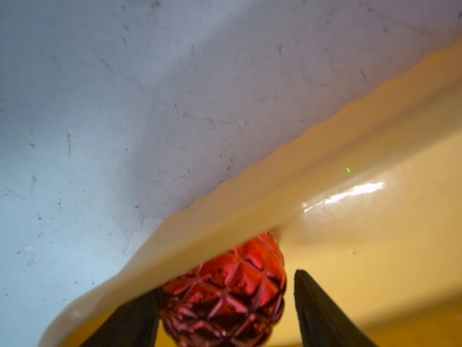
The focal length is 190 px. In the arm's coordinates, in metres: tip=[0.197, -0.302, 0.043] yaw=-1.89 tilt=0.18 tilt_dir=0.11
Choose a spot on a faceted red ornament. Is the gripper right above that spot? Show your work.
Faceted red ornament: at (227, 288)
Spot straight below the gripper: (231, 281)
Gap right in the picture ≈ 0.000 m
Gap up in the picture ≈ 0.014 m (measured in the arm's xy plane; from this camera angle, the point appears below the landing spot)
Picture right, in the arm's axes = (cos(yaw), sin(yaw)) = (cos(-1.89), sin(-1.89)) = (-0.314, -0.949)
Picture up, in the arm's axes = (-sin(yaw), cos(yaw)) = (0.949, -0.314)
Move = gap right × picture right + gap up × picture up = 0.000 × (-0.314, -0.949) + 0.014 × (0.949, -0.314) = (0.013, -0.004) m
Target = tip + move = (0.197, -0.302) + (0.013, -0.004) = (0.210, -0.306) m
Distance to move = √(0.013² + (-0.004)²) = 0.014 m
Lined up (within 0.02 m)? 0.014 < 0.02, so yes
